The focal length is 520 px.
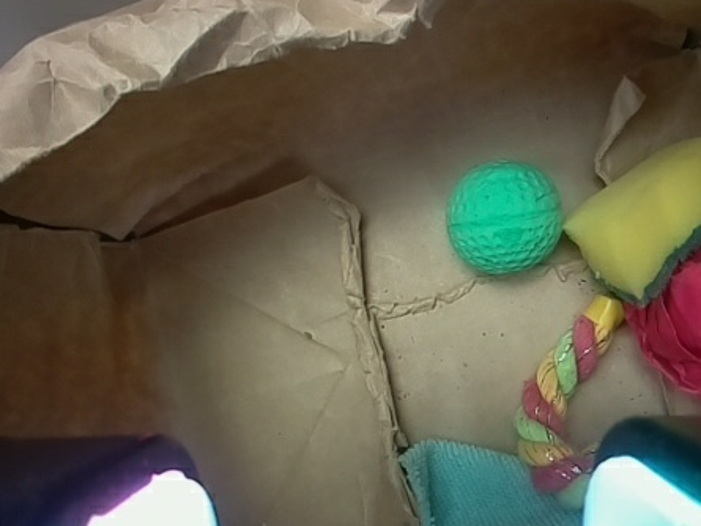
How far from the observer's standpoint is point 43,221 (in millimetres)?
159

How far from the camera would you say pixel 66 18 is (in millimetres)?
210

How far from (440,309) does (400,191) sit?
0.048 meters

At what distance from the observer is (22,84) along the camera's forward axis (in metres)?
0.106

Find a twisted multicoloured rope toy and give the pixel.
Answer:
[563,396]

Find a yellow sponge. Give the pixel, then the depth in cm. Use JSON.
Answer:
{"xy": [654, 214], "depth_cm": 14.7}

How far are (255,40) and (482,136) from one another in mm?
114

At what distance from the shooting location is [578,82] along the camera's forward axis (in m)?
0.194

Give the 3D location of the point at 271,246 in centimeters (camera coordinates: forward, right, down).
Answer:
(20.5, -3.1, -0.6)

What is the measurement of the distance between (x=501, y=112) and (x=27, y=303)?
6.85 inches

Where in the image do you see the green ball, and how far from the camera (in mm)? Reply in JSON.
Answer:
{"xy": [504, 218], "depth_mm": 167}

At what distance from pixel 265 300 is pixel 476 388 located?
8.7 centimetres

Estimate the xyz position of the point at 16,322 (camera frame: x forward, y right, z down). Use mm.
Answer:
(149, -96, 17)

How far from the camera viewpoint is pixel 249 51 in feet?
0.360

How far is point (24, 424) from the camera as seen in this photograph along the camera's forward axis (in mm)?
146

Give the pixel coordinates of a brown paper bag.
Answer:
(263,92)

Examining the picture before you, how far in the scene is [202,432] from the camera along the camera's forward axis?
0.658 feet

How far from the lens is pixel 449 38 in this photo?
178 mm
